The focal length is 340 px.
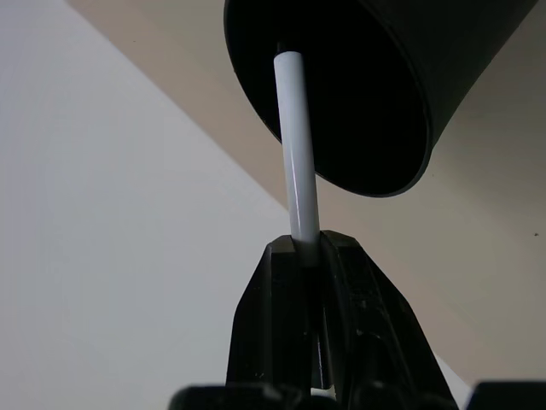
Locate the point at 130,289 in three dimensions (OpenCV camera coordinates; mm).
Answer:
(-206, 121, 485)

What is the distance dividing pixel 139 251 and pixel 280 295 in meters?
0.474

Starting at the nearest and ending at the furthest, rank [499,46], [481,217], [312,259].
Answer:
[312,259] → [499,46] → [481,217]

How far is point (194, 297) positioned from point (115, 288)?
0.116m

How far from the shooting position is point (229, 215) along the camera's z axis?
0.512 m

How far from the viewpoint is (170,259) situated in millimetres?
494

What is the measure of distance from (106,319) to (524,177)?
1.684 ft

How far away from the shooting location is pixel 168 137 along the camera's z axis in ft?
1.755

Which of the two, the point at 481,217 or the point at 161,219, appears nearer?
the point at 481,217

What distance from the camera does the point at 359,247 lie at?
0.080 metres

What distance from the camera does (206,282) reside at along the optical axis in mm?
492

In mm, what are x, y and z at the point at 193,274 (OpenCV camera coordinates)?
(-117, 99, 493)

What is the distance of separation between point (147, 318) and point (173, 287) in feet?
0.184

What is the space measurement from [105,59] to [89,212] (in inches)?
10.32

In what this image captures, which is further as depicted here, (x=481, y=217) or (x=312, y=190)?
(x=481, y=217)

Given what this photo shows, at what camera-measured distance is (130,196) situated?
0.509m

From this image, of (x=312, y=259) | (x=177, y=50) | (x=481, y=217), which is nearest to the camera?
(x=312, y=259)

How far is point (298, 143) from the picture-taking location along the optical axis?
91mm

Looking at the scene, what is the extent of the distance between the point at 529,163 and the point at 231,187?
38.7 centimetres

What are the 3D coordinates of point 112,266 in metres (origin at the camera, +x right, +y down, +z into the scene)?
(-0.236, 0.087, 0.491)

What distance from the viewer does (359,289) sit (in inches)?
2.64

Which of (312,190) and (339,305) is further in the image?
(312,190)

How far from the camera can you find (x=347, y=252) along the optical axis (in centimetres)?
7.7
